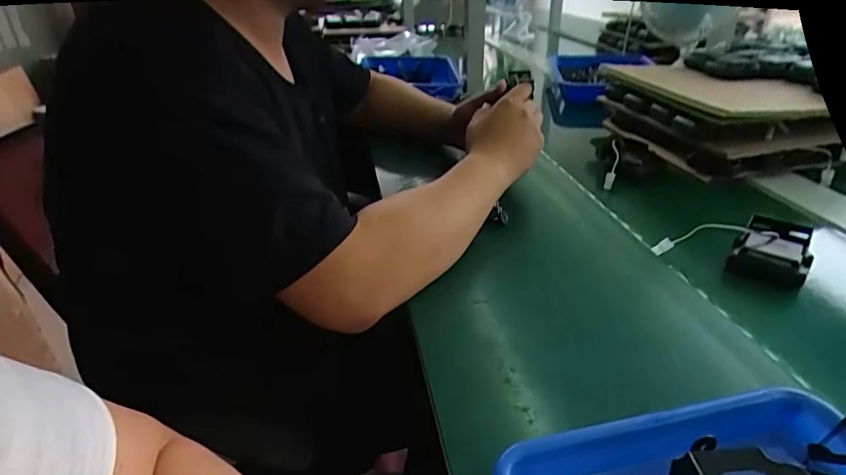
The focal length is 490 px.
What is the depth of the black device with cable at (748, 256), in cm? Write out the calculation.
Opposite edges: (656, 243), (805, 282)
Real span ≈ 17.7 cm
Span in pixels = √((805 - 656)² + (282 - 243)²) = 154 px
Depth = focal length × real span / span in pixels = 490 × 17.7 / 154 = 56.3 cm
